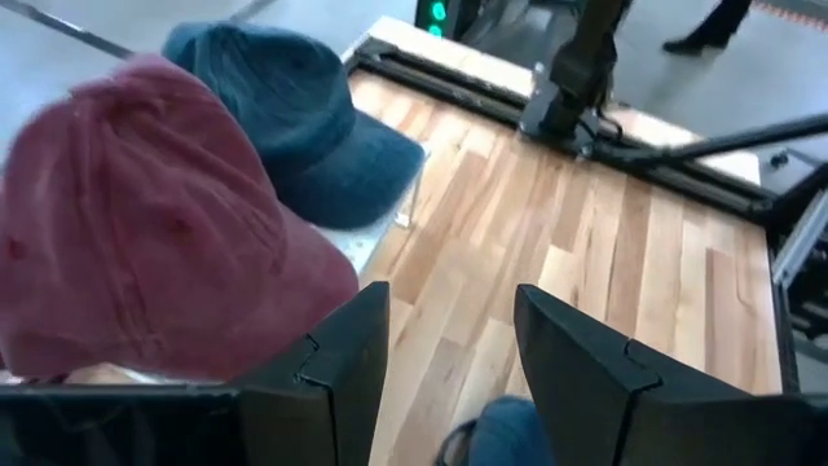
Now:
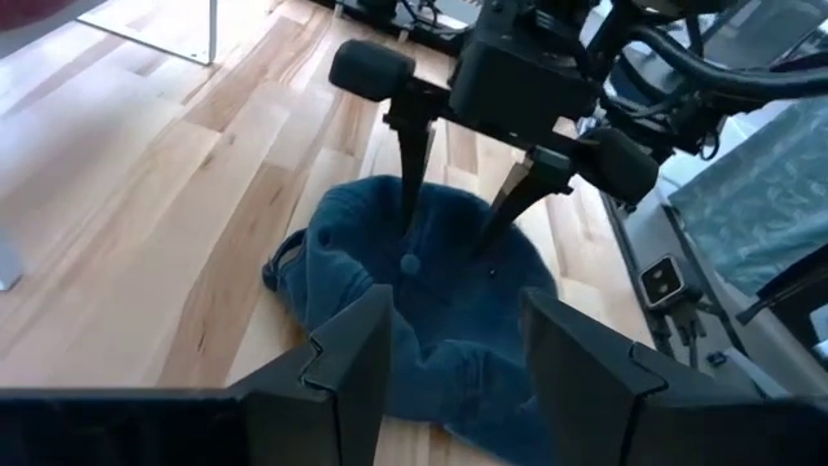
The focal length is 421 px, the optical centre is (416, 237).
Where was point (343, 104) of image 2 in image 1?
[514, 258]
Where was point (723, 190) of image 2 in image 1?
out of view
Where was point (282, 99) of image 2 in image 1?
[461, 259]
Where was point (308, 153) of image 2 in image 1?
[477, 324]
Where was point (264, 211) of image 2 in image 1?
[439, 390]
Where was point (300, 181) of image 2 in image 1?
[468, 358]
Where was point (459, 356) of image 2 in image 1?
out of view
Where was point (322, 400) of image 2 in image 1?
on the gripper
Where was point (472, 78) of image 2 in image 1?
moved
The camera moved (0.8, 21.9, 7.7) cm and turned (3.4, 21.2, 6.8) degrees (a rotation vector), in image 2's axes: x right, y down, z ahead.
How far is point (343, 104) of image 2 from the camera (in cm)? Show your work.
Same point in image 1: (514, 258)
Lens distortion: small
With the camera's turn undone = (514, 258) rotated by (-3.4, -21.2, -6.8) degrees = (360, 280)
Disparity in y = 280 - 104 = 176 px
Pixels from centre = 280 - 237 = 43 px
Depth = (focal length * move down - pixels from centre * move ahead) / disparity = (421 * 21.9 - 43 * 7.7) / 176 = (9219.9 - 331.1) / 176 = 8888.8 / 176 = 50.5 cm
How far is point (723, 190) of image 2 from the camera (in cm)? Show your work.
Same point in image 1: out of view, so can't triangulate
Estimated depth ≈ 257.1 cm
